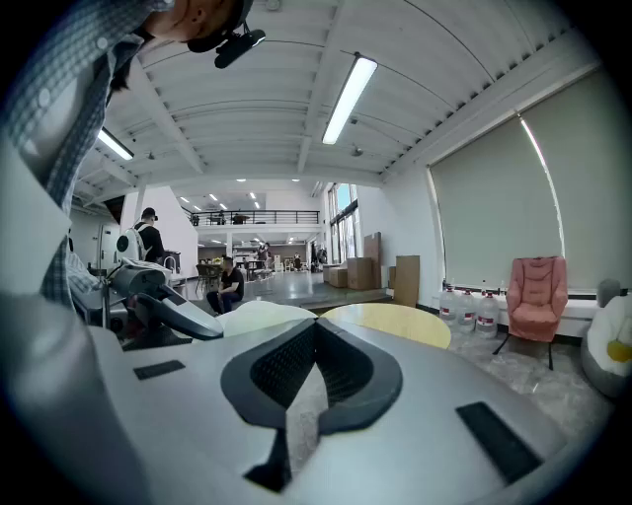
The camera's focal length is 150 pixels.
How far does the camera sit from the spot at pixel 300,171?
2.63 m
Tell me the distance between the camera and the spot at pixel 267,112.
1.47 m
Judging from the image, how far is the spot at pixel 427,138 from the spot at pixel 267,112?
2.41 m
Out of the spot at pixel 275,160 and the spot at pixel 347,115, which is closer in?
the spot at pixel 347,115
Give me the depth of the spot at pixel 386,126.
1.72 m
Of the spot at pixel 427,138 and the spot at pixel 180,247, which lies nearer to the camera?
the spot at pixel 427,138
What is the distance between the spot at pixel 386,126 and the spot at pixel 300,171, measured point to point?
1.64 m
